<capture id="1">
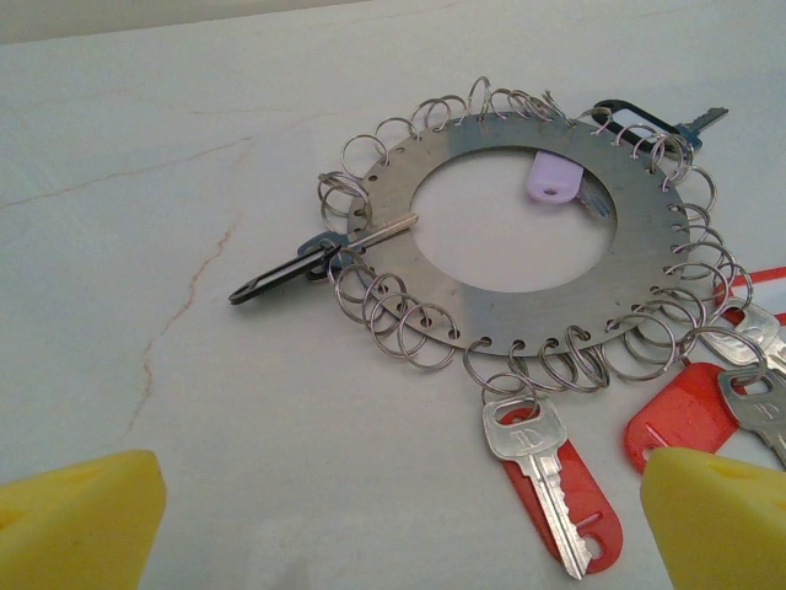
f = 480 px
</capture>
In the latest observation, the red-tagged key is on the right.
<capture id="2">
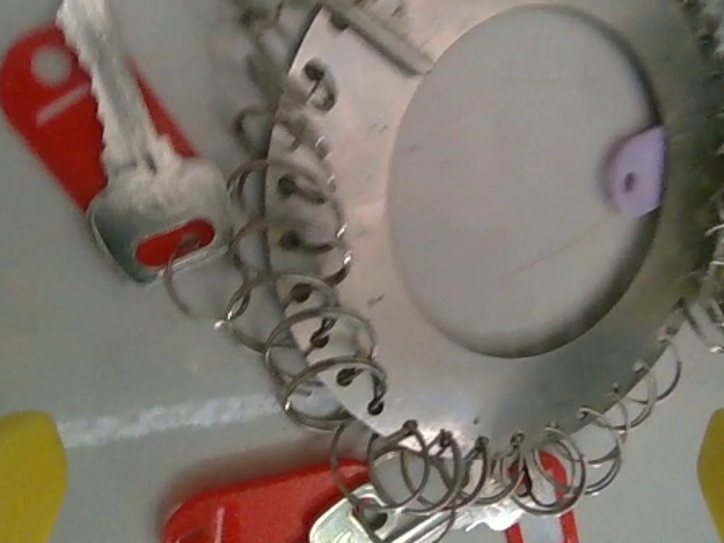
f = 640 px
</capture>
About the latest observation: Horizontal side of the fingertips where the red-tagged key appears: left
